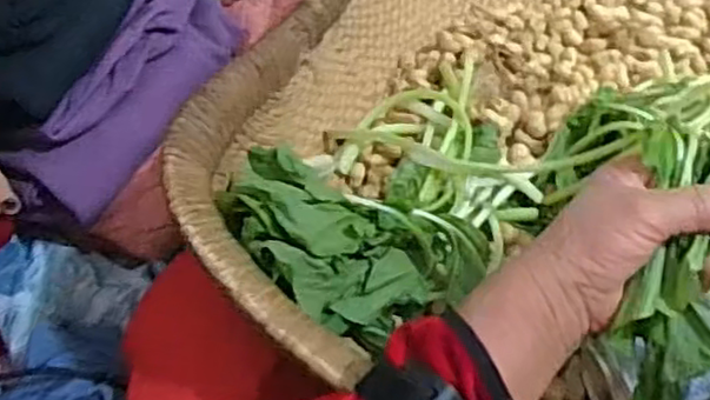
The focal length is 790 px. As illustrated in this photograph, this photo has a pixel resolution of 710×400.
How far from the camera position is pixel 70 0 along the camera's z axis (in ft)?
2.181

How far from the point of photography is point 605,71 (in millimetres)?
688

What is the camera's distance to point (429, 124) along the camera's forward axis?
616mm

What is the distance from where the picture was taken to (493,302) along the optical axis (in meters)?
0.379

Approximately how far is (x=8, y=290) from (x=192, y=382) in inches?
9.39

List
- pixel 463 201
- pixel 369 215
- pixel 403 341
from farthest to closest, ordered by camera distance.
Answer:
pixel 463 201 > pixel 369 215 > pixel 403 341

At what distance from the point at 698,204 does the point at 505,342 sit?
0.362ft

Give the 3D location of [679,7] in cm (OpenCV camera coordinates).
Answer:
(30.0, -18.0, 72.7)

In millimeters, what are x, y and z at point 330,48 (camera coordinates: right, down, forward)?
(-21, -127, 644)

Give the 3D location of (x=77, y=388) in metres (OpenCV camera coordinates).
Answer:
(-0.187, 0.124, 0.537)

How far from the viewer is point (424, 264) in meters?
0.522

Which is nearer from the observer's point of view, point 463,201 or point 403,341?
point 403,341

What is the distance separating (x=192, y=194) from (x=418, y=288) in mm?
162

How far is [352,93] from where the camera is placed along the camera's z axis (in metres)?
0.661

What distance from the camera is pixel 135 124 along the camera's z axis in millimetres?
686

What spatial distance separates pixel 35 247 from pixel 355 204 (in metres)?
0.347

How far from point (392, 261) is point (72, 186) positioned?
0.992 feet

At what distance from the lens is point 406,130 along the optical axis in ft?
2.032

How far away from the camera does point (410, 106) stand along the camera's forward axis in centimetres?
63.2

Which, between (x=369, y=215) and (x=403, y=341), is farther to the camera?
(x=369, y=215)

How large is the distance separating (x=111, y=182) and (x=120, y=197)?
0.59 inches

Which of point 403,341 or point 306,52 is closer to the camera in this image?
point 403,341

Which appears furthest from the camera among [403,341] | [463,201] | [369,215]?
[463,201]
